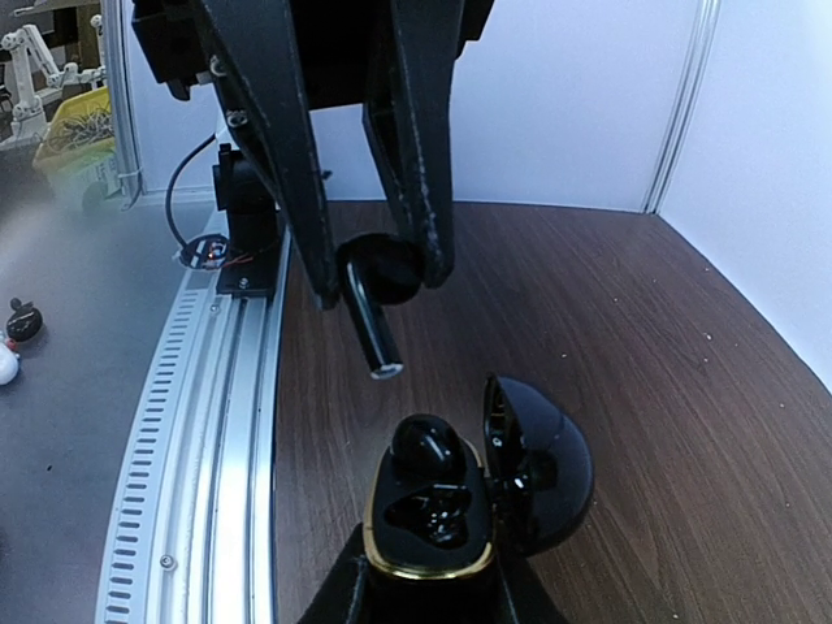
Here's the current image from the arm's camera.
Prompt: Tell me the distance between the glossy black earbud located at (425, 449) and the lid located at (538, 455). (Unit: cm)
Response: 2.2 centimetres

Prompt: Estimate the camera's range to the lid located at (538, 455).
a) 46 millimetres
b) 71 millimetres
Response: b)

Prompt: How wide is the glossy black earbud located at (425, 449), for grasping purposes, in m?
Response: 0.014 metres

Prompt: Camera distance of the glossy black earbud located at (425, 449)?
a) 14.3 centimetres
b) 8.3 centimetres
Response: b)

